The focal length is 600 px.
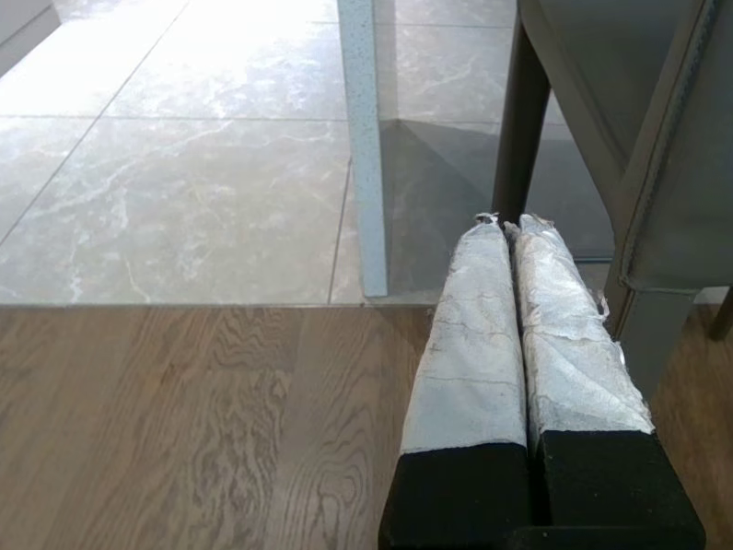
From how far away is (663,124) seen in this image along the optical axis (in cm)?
23.5

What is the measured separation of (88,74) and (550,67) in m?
1.514

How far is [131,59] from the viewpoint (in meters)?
1.713

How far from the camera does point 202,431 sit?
0.865m

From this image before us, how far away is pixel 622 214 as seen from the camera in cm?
29.2

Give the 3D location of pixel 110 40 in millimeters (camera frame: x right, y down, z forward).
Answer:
(-716, -669, 1805)

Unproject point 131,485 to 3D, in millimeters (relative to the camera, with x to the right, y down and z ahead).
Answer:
(-300, 272, 820)

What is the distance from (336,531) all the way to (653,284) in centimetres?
58.8

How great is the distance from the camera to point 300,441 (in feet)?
2.765

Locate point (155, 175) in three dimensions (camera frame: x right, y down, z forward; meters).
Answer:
(-0.433, -0.208, 1.315)

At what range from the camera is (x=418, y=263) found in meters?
1.081

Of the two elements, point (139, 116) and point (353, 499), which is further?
point (139, 116)

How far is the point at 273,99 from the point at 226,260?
1.910 feet

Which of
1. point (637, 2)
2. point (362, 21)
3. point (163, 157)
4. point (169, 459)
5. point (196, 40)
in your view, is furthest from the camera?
point (196, 40)

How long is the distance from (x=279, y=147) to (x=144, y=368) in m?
0.615

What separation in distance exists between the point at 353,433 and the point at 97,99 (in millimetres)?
1154

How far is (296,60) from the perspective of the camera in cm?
168.0

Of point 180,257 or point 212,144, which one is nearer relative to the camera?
point 180,257

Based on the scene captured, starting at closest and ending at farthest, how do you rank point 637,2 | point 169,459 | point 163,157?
point 637,2 → point 169,459 → point 163,157

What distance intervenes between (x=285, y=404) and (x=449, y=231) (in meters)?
0.469

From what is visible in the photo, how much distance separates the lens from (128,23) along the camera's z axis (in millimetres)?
1889

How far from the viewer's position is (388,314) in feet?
3.275
